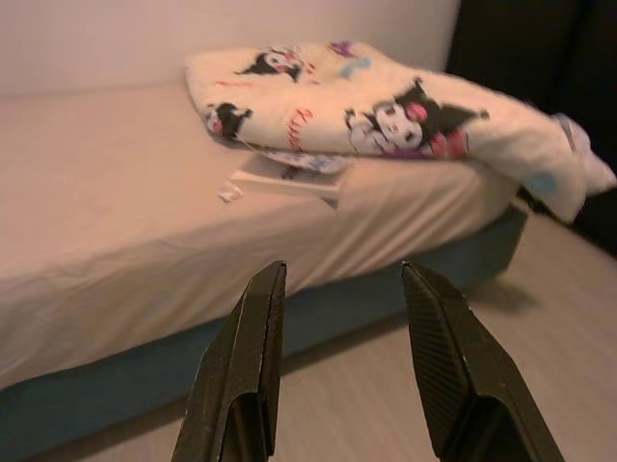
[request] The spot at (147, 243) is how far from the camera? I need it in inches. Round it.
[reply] approx. 23 inches
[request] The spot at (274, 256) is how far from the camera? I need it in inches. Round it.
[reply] approx. 26 inches
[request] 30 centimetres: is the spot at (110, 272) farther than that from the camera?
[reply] yes
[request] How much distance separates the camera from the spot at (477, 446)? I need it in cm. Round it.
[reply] approx. 7 centimetres
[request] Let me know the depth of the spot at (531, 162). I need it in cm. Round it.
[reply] approx. 72 centimetres
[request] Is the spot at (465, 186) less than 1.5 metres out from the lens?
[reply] yes
